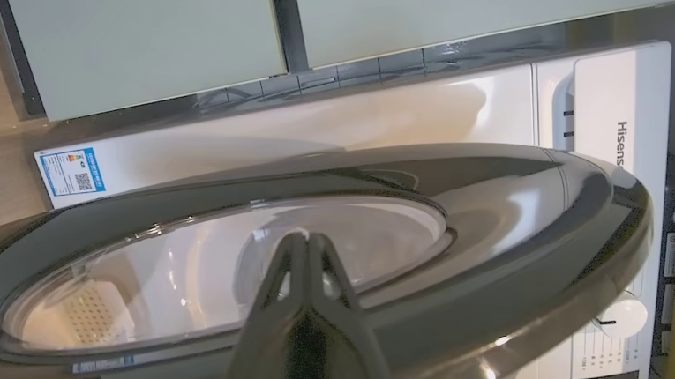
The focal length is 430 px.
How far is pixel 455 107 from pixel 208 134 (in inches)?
11.62

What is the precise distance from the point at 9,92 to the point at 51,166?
137 mm

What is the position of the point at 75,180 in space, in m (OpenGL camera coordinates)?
(-0.382, 0.013, -0.602)

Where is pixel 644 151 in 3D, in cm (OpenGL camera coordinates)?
(30.2, 3.8, -43.8)

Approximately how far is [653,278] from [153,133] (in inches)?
24.13

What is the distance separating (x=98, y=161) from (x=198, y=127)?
0.568 ft

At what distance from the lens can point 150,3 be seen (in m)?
0.49

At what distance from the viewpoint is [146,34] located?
1.641 ft

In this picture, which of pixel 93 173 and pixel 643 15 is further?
pixel 93 173

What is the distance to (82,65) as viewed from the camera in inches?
21.01

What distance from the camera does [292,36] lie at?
472 mm

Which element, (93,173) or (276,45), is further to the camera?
(93,173)

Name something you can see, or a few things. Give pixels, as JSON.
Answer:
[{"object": "washing machine door", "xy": [538, 222]}]

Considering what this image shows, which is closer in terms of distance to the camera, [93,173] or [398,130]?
[398,130]

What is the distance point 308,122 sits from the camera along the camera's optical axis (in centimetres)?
50.1

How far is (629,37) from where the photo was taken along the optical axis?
0.42 metres

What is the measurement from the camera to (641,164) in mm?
443

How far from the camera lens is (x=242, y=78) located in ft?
1.64
